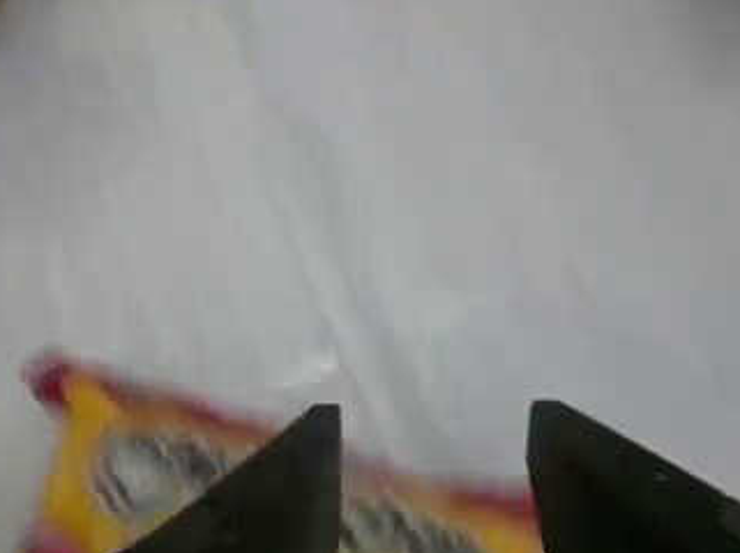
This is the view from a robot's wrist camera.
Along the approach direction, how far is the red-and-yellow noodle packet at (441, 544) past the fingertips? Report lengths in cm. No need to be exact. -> 5 centimeters.
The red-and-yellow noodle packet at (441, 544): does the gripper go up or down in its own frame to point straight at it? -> Down.
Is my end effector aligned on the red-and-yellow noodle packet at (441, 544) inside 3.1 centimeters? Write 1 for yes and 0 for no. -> 0
